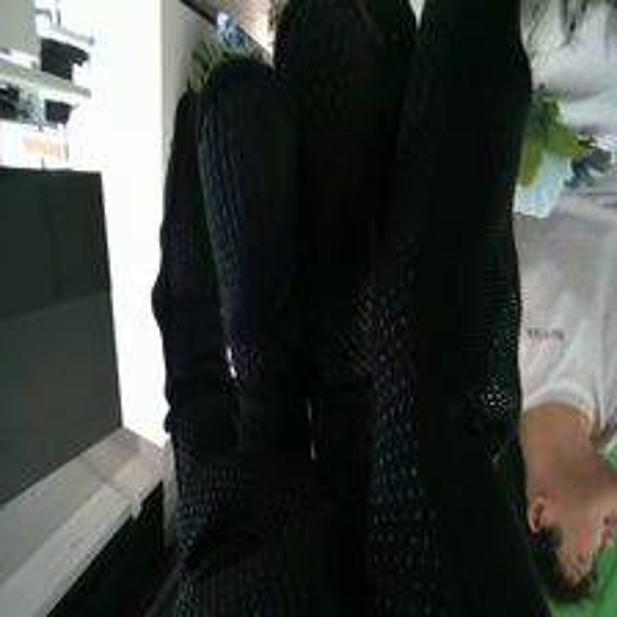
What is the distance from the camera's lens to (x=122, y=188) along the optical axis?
8.233 feet

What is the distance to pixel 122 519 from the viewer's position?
2435mm

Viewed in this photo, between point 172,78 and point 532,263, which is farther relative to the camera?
point 172,78

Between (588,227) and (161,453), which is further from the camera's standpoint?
(161,453)

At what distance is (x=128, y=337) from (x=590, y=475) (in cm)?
297.6

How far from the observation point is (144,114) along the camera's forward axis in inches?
94.90

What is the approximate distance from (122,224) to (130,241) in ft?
0.331

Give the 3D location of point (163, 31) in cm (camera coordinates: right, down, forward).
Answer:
(-113.4, -118.5, 236.3)

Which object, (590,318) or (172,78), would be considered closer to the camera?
(590,318)

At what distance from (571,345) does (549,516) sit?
0.698 ft

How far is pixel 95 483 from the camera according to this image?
97.41 inches

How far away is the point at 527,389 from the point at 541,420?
0.045 m

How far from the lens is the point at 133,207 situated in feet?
8.248

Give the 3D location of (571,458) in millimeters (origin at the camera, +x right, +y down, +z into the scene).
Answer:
(547, 180, 650)

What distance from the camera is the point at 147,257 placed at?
2.551 m

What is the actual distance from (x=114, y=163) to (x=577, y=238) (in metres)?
2.893

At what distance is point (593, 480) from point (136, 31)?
114.77 inches

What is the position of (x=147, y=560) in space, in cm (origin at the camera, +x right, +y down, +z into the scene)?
(-143.3, 124.5, 268.6)

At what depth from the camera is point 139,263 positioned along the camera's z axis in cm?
256.6

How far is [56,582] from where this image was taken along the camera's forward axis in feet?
6.598

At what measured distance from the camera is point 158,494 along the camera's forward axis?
2.800 meters
